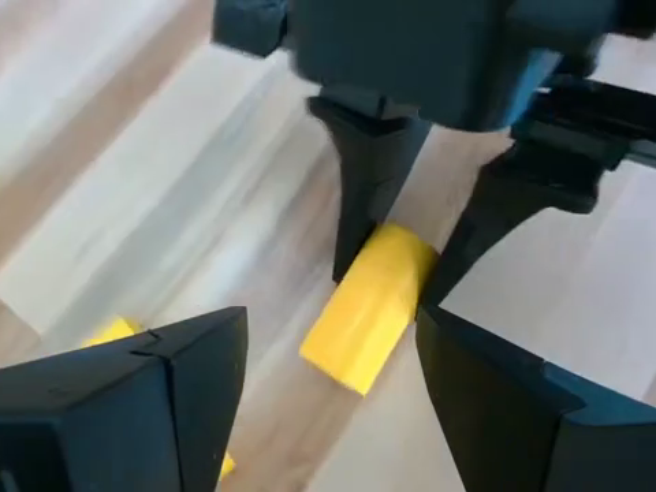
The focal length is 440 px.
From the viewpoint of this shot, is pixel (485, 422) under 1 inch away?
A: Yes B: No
B
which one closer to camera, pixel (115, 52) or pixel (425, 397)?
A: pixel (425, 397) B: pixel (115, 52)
A
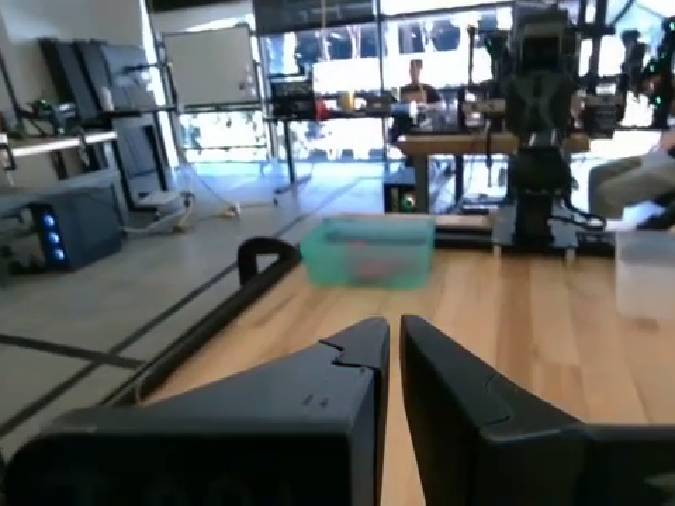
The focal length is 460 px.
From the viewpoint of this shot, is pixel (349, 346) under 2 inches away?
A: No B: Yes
A
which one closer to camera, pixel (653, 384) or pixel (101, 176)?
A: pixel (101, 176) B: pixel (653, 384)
B
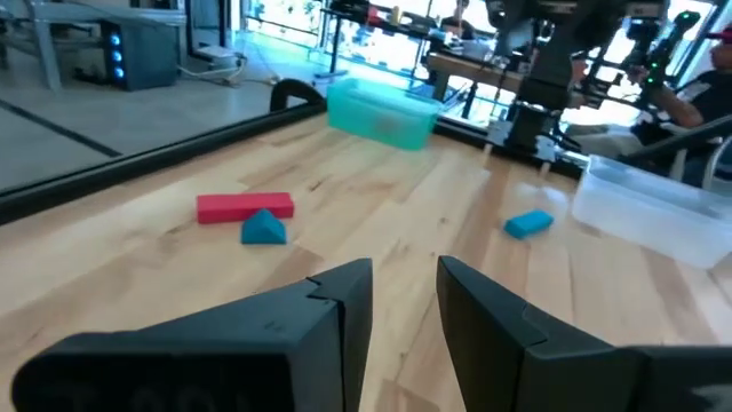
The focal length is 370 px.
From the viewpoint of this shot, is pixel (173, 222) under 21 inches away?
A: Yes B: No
A
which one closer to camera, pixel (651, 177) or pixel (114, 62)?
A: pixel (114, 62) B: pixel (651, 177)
B
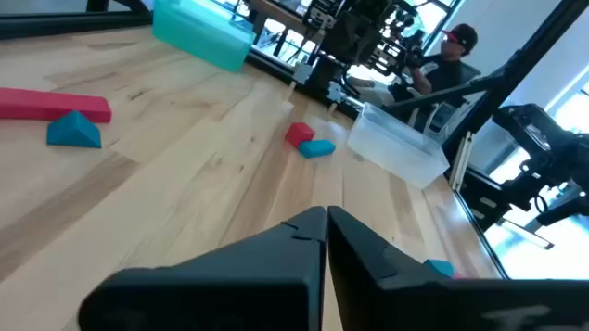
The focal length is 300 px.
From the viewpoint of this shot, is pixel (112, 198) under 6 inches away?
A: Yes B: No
B
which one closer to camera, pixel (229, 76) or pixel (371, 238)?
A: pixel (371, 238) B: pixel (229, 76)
A
